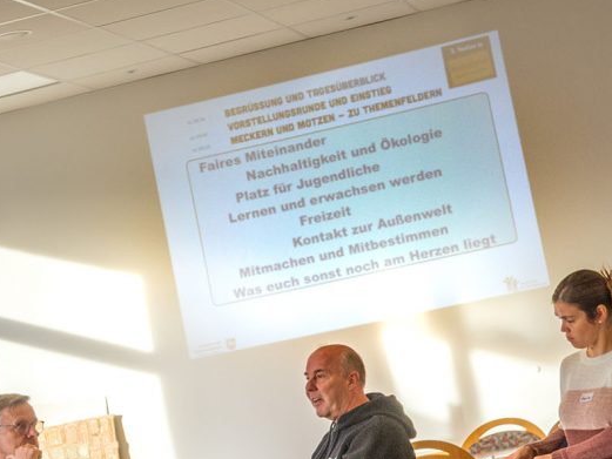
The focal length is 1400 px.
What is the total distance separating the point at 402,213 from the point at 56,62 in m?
2.41

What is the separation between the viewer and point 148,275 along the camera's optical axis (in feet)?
31.3

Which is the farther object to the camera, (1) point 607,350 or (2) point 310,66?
(2) point 310,66

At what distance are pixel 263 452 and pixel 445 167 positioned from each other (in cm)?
225

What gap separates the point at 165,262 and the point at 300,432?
1479 millimetres

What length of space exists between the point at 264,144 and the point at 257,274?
0.86m

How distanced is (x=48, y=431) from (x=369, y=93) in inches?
125

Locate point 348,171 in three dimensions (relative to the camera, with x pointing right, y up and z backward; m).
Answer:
(0.27, 0.38, -9.22)

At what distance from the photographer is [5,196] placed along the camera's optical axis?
32.1 ft

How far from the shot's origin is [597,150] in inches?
354

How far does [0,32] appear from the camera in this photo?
7642mm

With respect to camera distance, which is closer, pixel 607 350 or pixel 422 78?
pixel 607 350

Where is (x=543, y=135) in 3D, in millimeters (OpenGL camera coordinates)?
(1507, 595, -9053)

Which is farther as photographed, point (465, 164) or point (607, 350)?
point (465, 164)

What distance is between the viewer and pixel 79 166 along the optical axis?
9.67 m

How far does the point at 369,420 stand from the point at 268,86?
15.0 feet

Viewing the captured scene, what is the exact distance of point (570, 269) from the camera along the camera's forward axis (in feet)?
29.3

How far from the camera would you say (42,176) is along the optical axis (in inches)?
383

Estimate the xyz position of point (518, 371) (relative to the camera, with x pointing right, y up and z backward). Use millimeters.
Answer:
(1351, -907, -8963)

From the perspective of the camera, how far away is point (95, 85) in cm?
944

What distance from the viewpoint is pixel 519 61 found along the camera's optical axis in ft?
29.7
